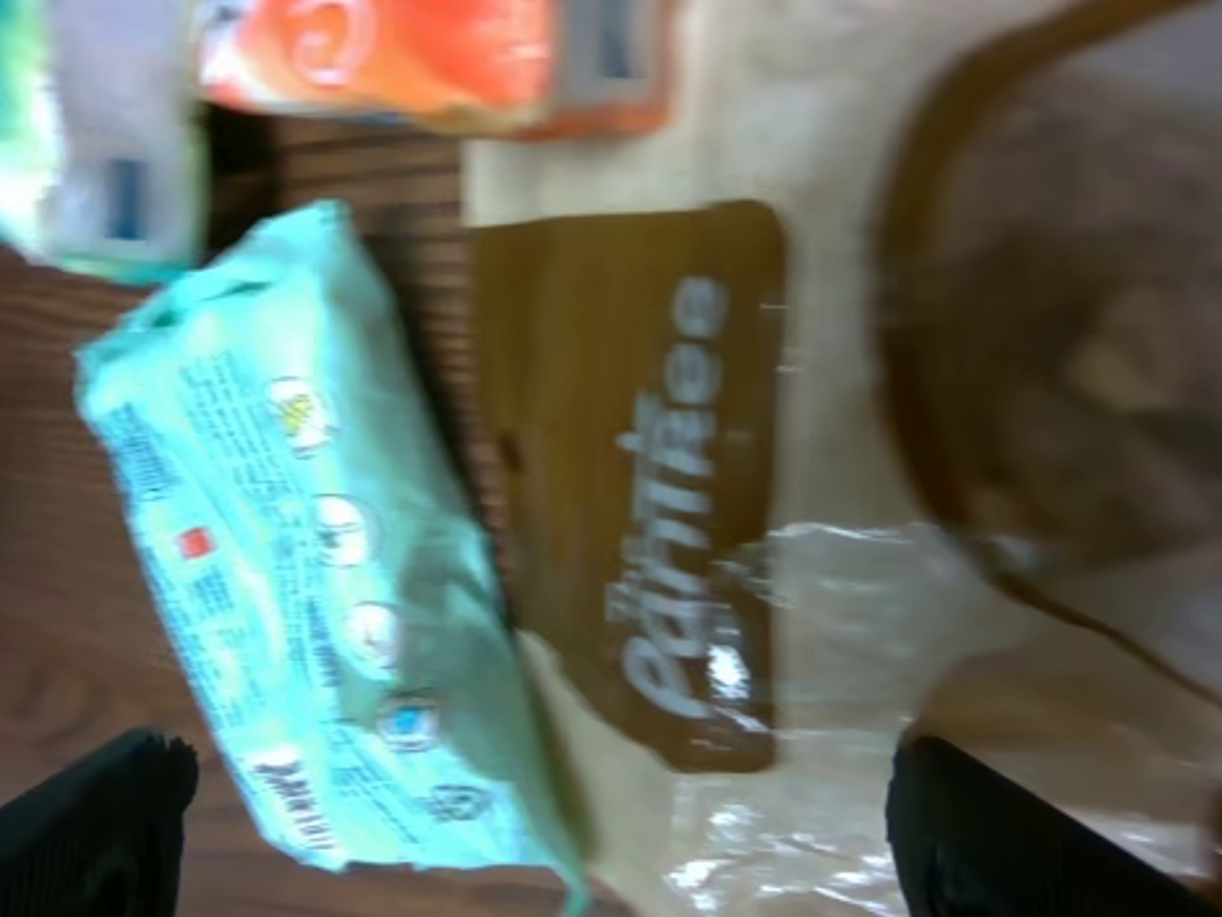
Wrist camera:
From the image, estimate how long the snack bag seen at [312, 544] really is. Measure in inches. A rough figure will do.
4
